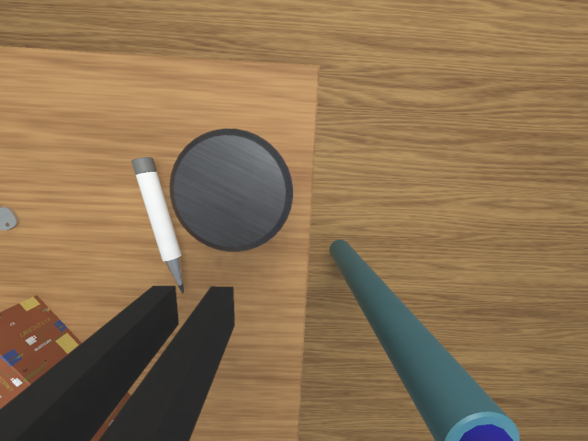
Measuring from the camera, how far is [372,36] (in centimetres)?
93.9

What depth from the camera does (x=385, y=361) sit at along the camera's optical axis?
1.176 metres

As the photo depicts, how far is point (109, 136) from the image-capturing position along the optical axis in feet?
0.784

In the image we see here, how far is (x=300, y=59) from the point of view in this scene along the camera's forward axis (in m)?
0.945

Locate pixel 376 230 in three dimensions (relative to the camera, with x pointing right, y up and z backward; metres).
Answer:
(0.351, -0.041, -1.066)

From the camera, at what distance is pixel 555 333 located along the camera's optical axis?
1.175m

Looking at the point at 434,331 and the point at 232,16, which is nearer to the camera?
the point at 232,16

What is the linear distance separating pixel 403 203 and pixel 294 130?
93.0 centimetres

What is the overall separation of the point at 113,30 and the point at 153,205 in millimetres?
1097

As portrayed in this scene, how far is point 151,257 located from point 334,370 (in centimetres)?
118.5

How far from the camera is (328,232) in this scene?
106.3 cm

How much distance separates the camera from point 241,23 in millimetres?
920

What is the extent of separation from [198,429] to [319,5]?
4.018 feet

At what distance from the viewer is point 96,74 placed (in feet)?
0.753

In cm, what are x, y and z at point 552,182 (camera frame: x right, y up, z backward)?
(108.9, 16.1, -105.1)

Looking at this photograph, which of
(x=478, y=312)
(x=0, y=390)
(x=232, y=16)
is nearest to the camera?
(x=0, y=390)

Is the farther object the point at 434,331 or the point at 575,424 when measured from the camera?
the point at 575,424
